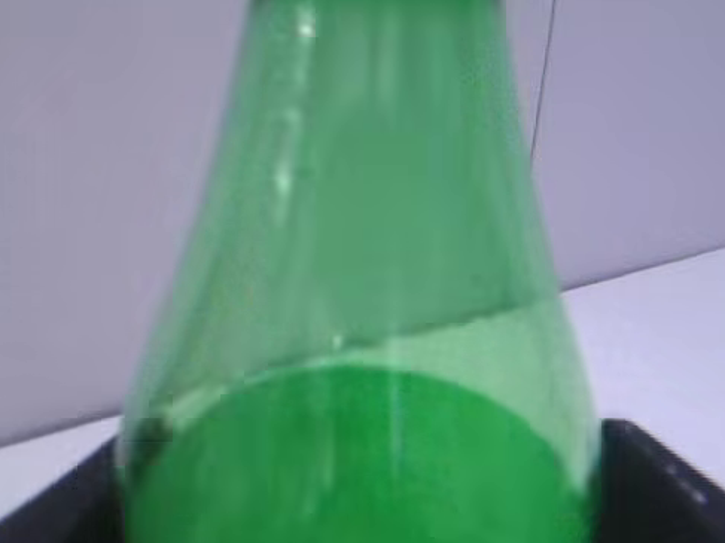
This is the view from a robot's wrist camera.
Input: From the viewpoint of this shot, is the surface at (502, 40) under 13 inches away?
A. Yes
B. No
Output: B
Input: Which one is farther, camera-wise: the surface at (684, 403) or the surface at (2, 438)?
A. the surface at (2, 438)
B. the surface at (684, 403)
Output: B
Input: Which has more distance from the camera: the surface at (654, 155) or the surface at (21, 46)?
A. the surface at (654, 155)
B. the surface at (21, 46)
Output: A
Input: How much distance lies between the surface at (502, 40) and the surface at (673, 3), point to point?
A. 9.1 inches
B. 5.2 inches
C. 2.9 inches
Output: B
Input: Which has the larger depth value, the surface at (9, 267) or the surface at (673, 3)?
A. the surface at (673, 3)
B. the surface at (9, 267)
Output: A
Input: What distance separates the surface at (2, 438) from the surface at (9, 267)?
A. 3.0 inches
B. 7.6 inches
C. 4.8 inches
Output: A
